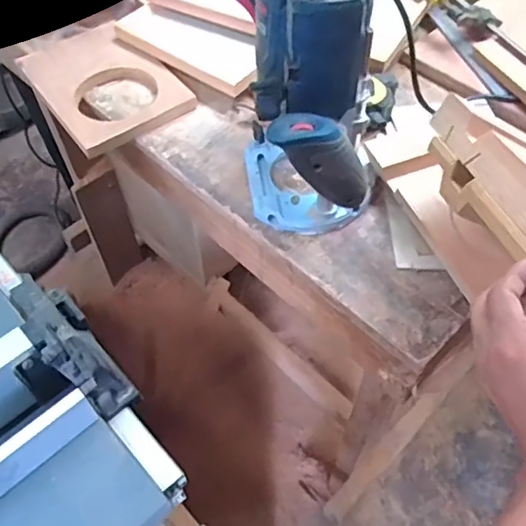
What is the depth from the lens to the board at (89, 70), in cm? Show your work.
Edge pixels: (17, 60), (197, 103)
Real size across the view ≈ 26.7 cm
Size in pixels = √((197 - 17)² + (103 - 60)²) = 185 px
Focal length ≈ 560 px
Depth = focal length × real size / size in pixels = 560 × 26.7 / 185 = 80.8 cm
